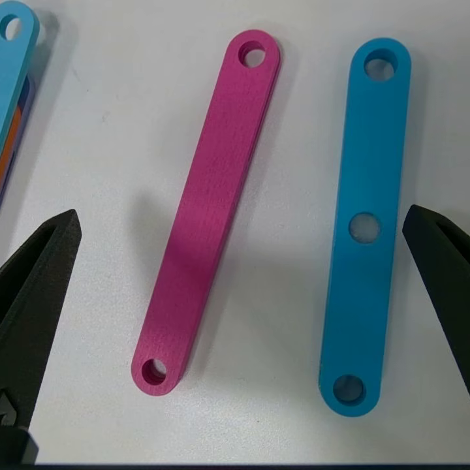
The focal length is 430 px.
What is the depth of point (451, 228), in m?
0.108
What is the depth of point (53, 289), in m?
0.106
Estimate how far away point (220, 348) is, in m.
0.148
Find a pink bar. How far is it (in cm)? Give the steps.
Location: (245, 83)
Edge pixels: (149, 394), (261, 31)
Apparent size = √((261 - 149)² + (394 - 31)²) = 380 px
Actual size ≈ 12.8 cm
Depth = focal length × actual size / apparent size = 430 × 12.8 / 380 = 14.5 cm
